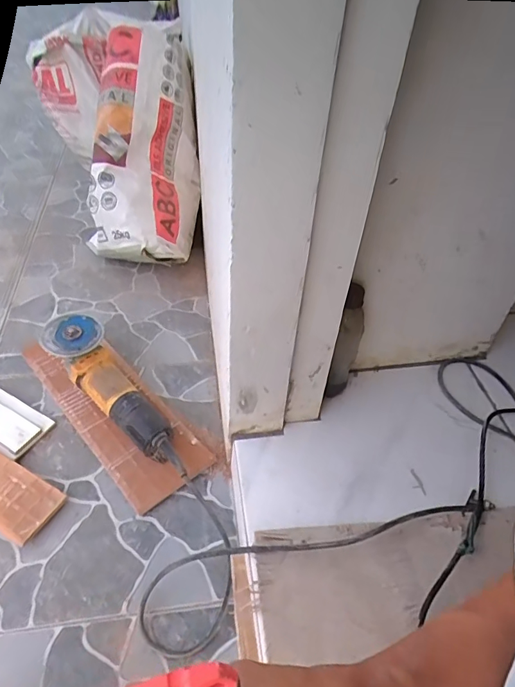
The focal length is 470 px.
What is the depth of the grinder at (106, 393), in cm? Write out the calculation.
Endpoints: (52, 320), (186, 474)
True size ≈ 31.6 cm
Apparent size = √((186 − 52)² + (474 − 320)²) = 204 px
Depth = focal length × true size ÷ apparent size = 470 × 31.6 ÷ 204 = 72.8 cm
